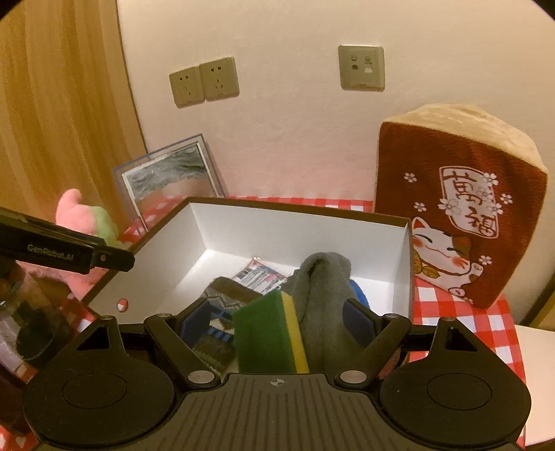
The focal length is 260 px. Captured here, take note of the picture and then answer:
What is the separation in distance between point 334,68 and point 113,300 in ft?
1.72

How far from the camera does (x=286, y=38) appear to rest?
0.38 meters

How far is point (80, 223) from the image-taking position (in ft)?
1.18

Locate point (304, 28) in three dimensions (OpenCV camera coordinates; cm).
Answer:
(5.2, -39.3, 36.2)

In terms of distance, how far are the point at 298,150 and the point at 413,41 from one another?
0.34m

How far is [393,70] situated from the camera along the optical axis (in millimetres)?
365

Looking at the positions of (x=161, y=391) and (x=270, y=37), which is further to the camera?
(x=270, y=37)

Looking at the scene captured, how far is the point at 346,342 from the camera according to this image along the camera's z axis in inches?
9.72

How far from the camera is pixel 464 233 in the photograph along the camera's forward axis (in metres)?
0.26

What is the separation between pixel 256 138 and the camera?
53.4 centimetres

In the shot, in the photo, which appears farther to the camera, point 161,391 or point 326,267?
point 326,267

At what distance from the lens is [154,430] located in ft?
0.12

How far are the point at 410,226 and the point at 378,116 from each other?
27.5cm

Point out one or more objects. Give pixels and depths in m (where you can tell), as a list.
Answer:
- sponge [269, 338]: 0.249 m
- box [404, 264]

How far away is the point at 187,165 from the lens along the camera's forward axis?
0.53 m

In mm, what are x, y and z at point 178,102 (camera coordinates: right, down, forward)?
(-231, -322, 517)

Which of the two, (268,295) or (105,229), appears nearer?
(268,295)

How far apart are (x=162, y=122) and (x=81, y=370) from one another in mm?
655
